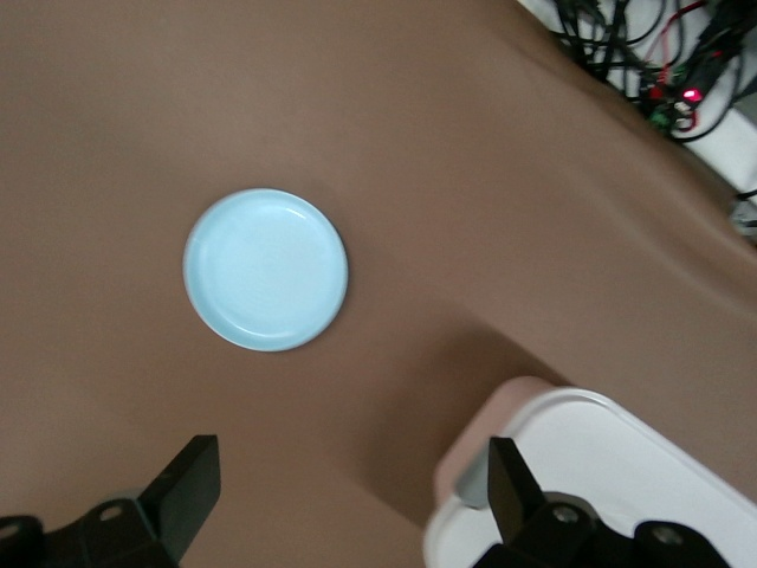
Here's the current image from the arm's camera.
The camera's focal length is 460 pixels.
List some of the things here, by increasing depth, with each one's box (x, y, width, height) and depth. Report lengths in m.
- white plastic container: [425, 388, 332, 180]; 0.407 m
- light blue plate: [183, 189, 165, 162]; 0.538 m

